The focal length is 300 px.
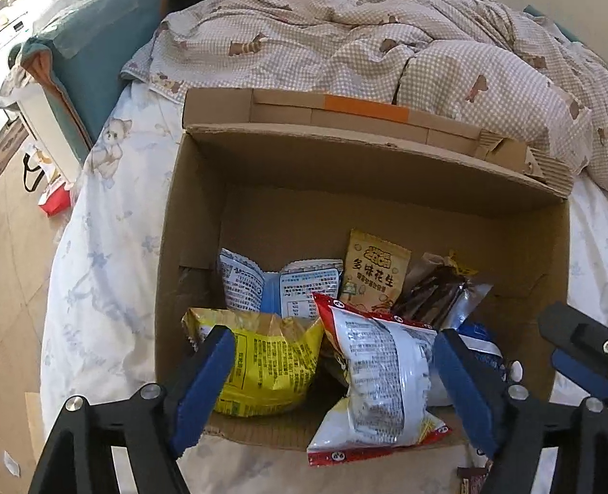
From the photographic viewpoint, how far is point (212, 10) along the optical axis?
1.528ft

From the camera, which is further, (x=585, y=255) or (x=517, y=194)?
(x=585, y=255)

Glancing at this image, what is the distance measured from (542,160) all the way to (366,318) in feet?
0.72

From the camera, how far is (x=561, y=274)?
162 millimetres

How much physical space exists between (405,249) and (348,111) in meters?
0.17

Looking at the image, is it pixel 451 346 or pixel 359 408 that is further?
pixel 359 408

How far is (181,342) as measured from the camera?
18.3 centimetres

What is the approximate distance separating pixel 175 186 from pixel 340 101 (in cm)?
23.1

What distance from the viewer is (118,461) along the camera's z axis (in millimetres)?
183

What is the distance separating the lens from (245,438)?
149 mm

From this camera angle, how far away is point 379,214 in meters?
0.26

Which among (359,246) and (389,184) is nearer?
(389,184)

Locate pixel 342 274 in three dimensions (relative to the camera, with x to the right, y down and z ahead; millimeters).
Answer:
(29, 21, 226)

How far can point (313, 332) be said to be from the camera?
0.564 feet

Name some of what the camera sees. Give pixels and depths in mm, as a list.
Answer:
- white-and-red crinkly plastic snack bag (380,377): 142 mm
- open brown cardboard box (197,214): 198 mm

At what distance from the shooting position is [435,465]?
198mm

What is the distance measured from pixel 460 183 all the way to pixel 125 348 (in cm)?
32.7

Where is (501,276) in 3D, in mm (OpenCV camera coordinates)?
(193, 28, 245)
